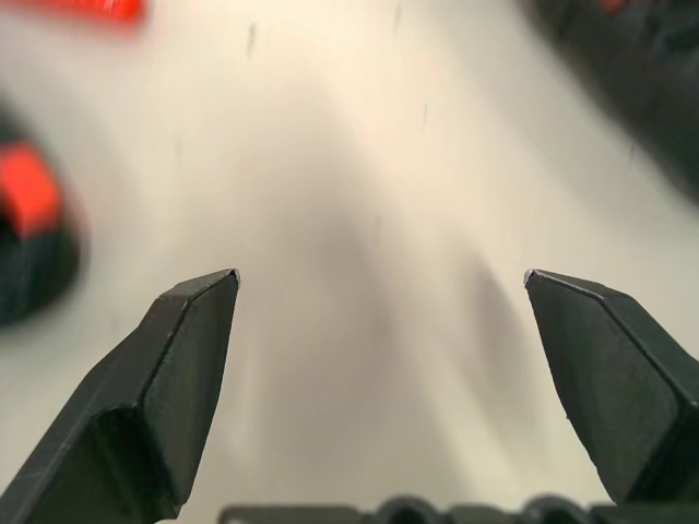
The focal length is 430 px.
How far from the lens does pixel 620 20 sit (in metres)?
0.139

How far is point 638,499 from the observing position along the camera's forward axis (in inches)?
2.45

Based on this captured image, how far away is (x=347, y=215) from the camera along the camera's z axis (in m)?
0.136

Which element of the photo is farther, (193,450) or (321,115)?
(321,115)

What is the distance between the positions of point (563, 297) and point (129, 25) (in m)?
0.168

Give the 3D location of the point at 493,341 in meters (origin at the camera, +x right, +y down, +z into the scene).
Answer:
(0.041, 0.023, 0.124)

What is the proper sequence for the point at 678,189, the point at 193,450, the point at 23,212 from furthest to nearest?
1. the point at 678,189
2. the point at 23,212
3. the point at 193,450

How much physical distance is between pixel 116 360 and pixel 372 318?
2.90 inches

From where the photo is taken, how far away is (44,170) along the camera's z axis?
0.122 metres

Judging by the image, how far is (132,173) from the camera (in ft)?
0.442

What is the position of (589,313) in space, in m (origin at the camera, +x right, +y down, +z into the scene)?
(0.044, 0.009, 0.079)

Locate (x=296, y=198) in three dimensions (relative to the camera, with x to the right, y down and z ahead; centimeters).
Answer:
(-1.6, -2.0, 13.7)

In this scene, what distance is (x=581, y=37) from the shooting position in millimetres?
144

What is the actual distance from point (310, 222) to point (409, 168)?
1.48 inches

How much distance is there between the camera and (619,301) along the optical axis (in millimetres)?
75

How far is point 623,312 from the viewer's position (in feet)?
0.236

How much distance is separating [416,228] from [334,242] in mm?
26

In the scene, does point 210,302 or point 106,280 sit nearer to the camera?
point 210,302

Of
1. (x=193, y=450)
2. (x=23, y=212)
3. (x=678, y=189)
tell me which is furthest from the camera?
(x=678, y=189)

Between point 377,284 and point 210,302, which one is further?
point 377,284

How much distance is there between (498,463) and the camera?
4.40 inches

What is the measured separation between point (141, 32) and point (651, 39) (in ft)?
0.569

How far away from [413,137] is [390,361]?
76mm
